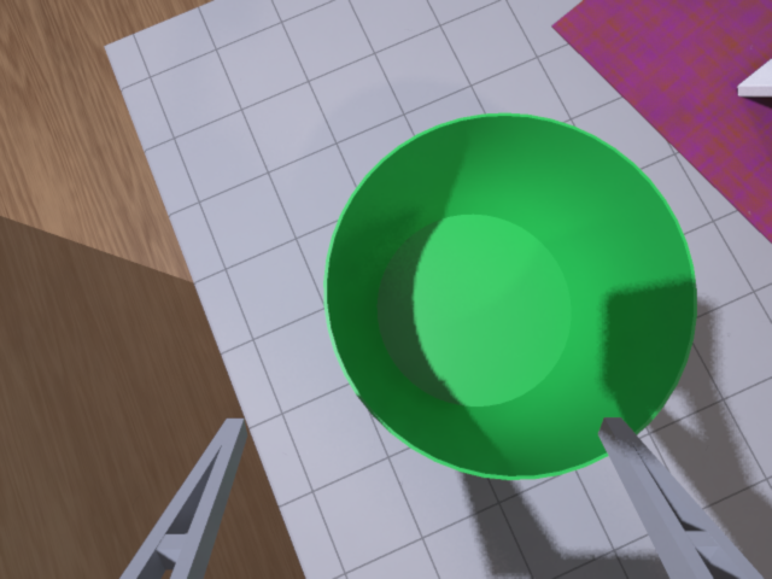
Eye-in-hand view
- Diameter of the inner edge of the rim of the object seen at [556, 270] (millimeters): 132 mm
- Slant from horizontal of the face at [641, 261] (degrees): 85°
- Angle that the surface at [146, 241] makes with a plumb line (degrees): 90°
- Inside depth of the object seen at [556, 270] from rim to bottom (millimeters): 77 mm
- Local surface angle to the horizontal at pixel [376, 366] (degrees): 71°
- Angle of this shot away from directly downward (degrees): 8°
